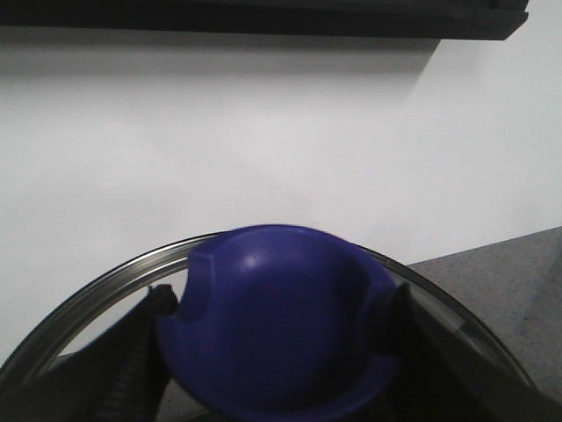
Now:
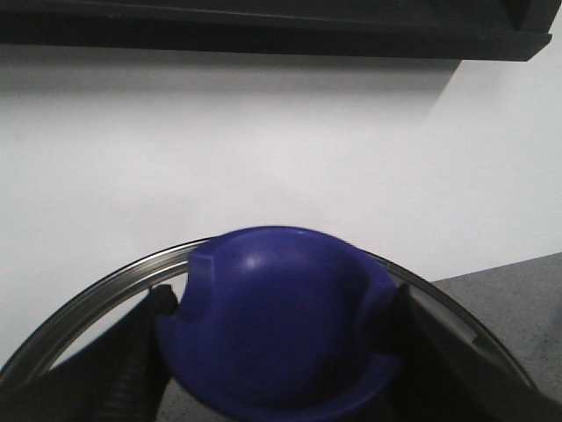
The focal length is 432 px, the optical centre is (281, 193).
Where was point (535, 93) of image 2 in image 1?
[513, 73]
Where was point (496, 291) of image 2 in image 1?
[477, 271]
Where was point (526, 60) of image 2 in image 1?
[504, 39]
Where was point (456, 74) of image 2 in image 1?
[435, 54]
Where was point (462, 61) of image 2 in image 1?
[441, 41]
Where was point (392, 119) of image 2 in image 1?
[371, 101]
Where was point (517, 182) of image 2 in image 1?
[496, 163]
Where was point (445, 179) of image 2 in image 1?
[426, 161]
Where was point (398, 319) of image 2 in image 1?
on the gripper
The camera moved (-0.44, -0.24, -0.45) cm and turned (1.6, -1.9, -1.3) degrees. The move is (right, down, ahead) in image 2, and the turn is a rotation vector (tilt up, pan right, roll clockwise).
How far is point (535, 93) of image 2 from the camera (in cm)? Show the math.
Same point in image 1: (513, 73)
Lens distortion: small
Corrected for the turn = (513, 73) rotated by (-1.6, 1.9, 1.3) degrees = (533, 89)
Disparity in y = 89 − 93 = -4 px, too small to triangulate
Estimated depth ≈ 46.9 cm
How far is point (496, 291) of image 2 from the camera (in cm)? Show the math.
Same point in image 1: (477, 271)
Lens distortion: small
Corrected for the turn = (477, 271) rotated by (-1.6, 1.9, 1.3) degrees = (494, 290)
Disparity in x = 494 − 496 = -2 px, too small to triangulate
Estimated depth ≈ 56.5 cm
